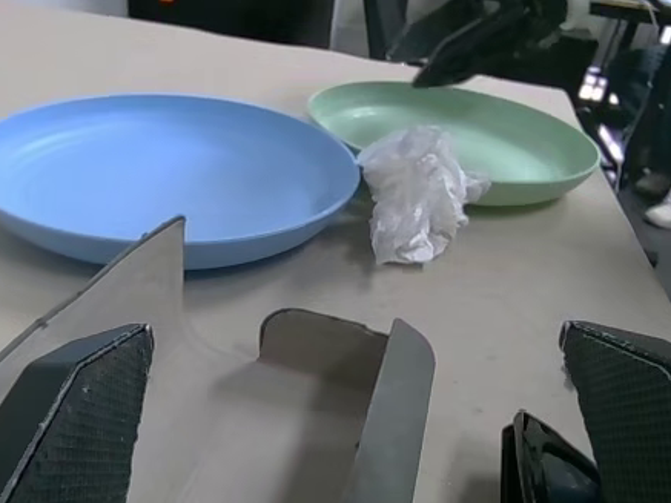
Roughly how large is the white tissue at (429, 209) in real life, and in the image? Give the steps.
Real size ~ 6.3 cm
Edges: (417, 128), (437, 255)
Apparent size = sqrt((437 - 417)**2 + (255 - 128)**2) = 129 px
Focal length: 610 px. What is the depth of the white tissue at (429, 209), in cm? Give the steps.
Distance from the camera = focal length * real size / apparent size = 610 * 6.3 / 129 = 29.8 cm
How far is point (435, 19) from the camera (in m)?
0.402
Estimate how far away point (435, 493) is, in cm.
18.2
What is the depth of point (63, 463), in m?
0.070
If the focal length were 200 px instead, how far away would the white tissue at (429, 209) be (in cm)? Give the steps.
Distance from the camera = focal length * real size / apparent size = 200 * 6.3 / 129 = 9.8 cm
